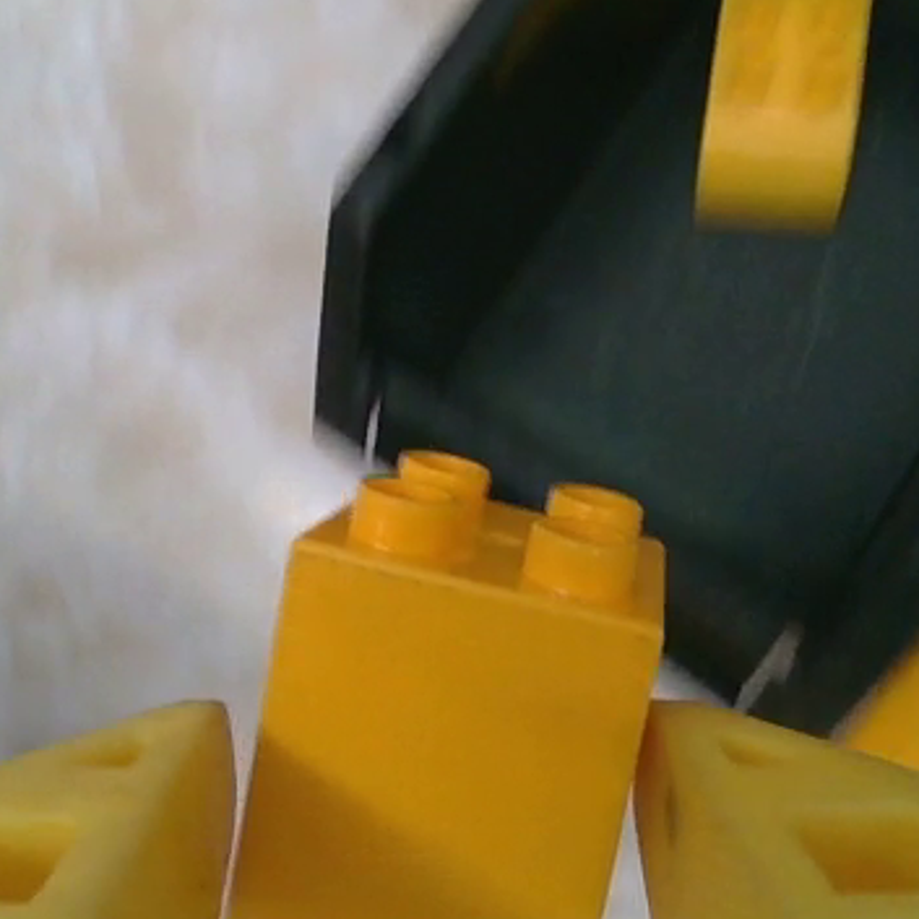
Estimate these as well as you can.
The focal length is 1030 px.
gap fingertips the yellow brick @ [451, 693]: 1.2 centimetres
